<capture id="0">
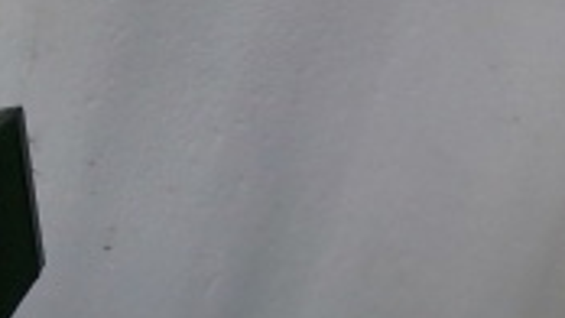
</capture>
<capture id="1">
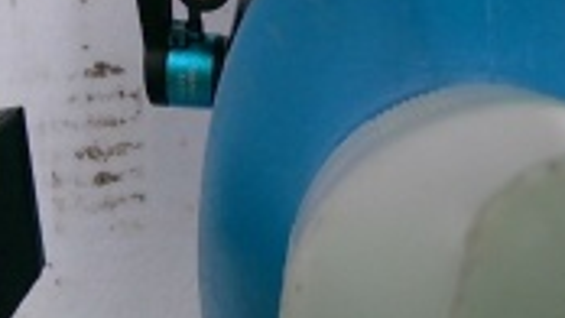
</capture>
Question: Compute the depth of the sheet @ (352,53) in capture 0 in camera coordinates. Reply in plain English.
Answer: Estimated at 24.6 cm.

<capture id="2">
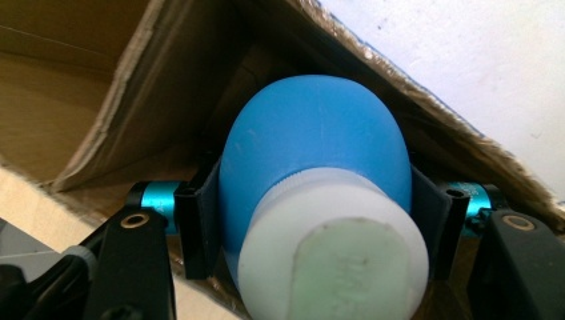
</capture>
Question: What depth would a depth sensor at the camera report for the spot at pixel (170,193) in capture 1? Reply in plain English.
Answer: The spot at pixel (170,193) in capture 1 sits about 30.2 cm away.

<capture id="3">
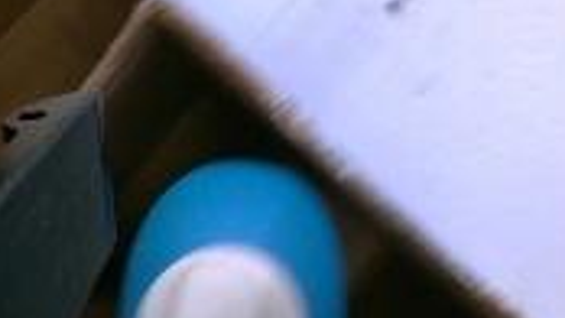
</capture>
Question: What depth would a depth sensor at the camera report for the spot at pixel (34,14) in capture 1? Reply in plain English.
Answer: Estimated at 29.4 cm.

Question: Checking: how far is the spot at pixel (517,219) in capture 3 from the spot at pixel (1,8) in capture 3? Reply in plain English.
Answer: That's roughly 25.7 cm.

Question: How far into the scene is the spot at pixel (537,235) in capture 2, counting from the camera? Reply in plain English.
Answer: The camera is 6.5 cm from the spot at pixel (537,235) in capture 2.

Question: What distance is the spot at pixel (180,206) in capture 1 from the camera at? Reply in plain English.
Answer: Around 30.2 cm.

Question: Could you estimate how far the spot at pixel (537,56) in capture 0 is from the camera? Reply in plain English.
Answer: 24.5 cm or so.

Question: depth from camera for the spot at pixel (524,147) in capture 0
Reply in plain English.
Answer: 25.1 cm, roughly.

